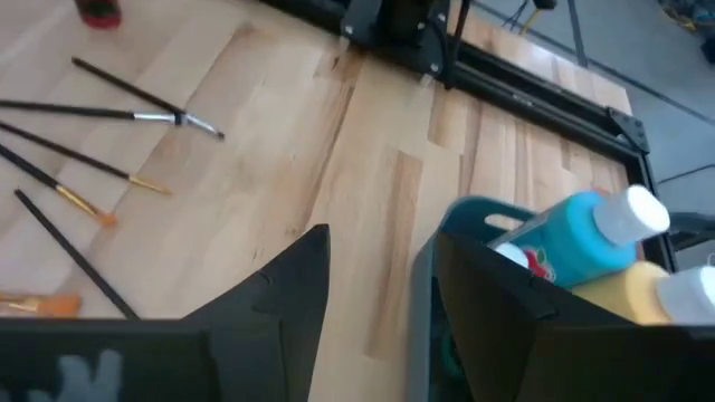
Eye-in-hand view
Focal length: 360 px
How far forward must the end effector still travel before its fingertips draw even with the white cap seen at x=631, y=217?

0.077m

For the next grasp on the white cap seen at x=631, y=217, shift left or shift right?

right

